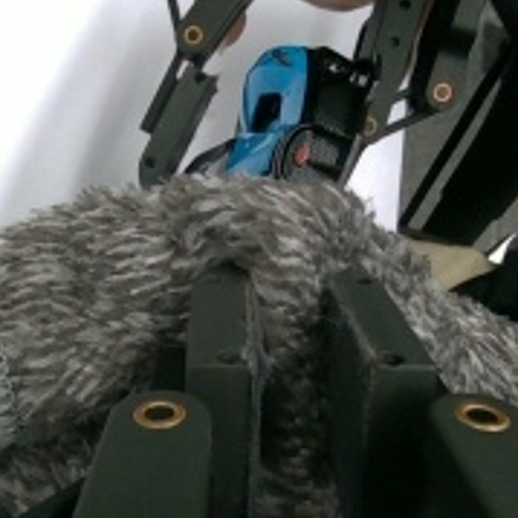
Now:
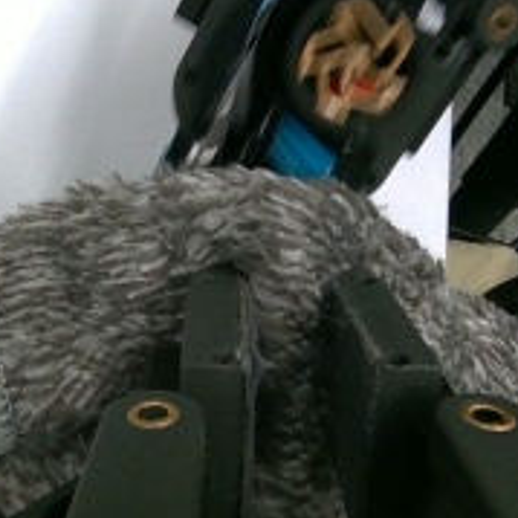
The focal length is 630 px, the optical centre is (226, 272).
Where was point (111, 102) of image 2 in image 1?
[122, 114]
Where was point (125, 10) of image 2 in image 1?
[134, 40]
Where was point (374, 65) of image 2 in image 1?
moved
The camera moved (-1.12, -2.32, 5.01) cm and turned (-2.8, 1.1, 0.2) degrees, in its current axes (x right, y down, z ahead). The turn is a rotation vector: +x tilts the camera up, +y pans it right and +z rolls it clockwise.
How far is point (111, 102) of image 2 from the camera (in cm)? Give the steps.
In image 1: (122, 114)
Lens distortion: small
Corrected for the turn = (122, 114) rotated by (2.8, -1.1, -0.2) degrees = (107, 81)
Shift in y = 81 - 102 = -21 px
Pixels from centre = 81 - 272 = -191 px
Depth = (focal length · move down - pixels from centre · move ahead) / shift = (630 · (-2.32) - (-191) · 5.01) / (-21) = (-1461.6 - (-956.91)) / (-21) = -504.69 / (-21) = 24.0 cm
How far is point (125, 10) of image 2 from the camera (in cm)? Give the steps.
In image 1: (134, 40)
Lens distortion: small
Corrected for the turn = (134, 40) rotated by (2.8, -1.1, -0.2) degrees = (119, 4)
Shift in x = 119 - 125 = -6 px, too small to triangulate
Estimated depth ≈ 24.7 cm
